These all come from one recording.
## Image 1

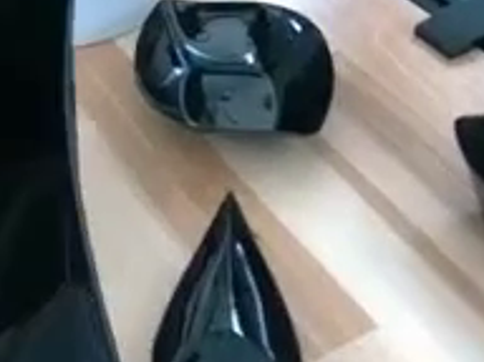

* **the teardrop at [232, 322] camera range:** 295mm.
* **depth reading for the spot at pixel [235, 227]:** 312mm.
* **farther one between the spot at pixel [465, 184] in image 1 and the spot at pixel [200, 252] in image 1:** The spot at pixel [465, 184] in image 1.
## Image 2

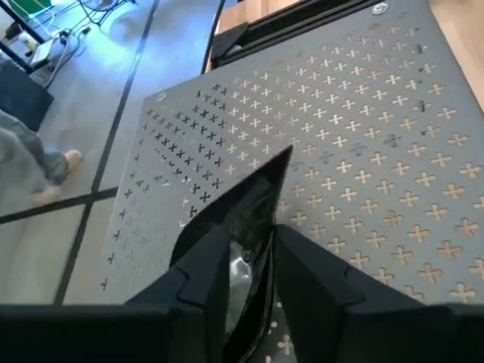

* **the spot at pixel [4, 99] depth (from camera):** 2731mm.
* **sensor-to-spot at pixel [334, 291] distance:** 64mm.
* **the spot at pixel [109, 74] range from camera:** 2822mm.
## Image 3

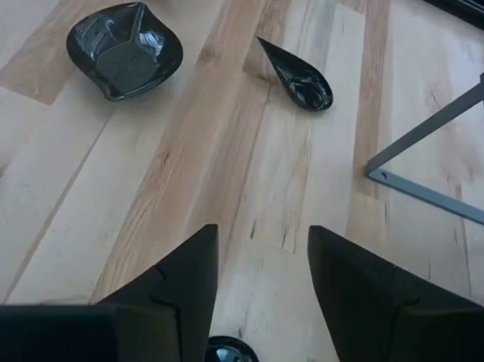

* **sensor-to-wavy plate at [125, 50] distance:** 273mm.
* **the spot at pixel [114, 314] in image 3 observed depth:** 35mm.
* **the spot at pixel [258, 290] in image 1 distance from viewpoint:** 303mm.
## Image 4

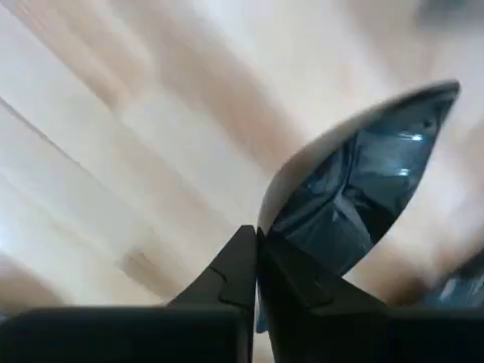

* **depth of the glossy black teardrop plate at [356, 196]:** 114mm.
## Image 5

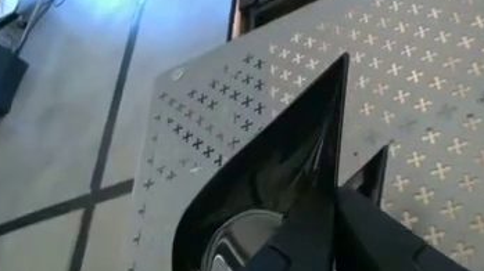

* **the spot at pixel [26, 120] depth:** 2946mm.
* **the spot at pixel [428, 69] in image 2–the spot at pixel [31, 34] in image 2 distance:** 4554mm.
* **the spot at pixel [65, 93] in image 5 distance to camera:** 2826mm.
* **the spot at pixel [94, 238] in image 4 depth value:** 235mm.
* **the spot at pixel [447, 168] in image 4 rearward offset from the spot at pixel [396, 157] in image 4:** 149mm.
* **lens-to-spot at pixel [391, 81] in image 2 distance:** 174mm.
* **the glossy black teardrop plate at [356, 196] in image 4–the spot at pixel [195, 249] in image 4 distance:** 164mm.
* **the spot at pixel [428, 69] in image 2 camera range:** 169mm.
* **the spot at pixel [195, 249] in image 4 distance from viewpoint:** 252mm.
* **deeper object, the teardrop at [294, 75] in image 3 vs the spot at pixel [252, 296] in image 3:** The teardrop at [294, 75] in image 3.
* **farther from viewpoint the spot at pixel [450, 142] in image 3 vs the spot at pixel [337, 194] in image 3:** The spot at pixel [450, 142] in image 3.
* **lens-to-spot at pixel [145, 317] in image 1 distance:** 307mm.
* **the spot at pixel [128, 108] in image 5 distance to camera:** 2324mm.
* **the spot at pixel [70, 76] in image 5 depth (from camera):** 2919mm.
